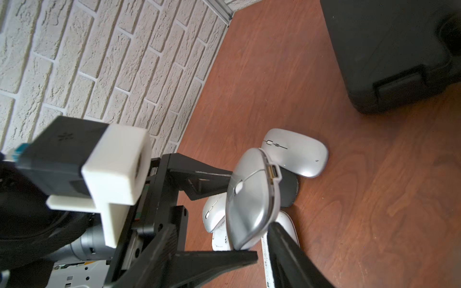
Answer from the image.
If the image were rotated a full 360 degrees, which side would the mouse @ (300, 153) be on, left or right?
(A) right (B) left

(A)

If someone blew on the mouse @ (300, 153) from the side facing the middle of the photo, which way would it drift in the image, left or right?
(A) left (B) right

(B)

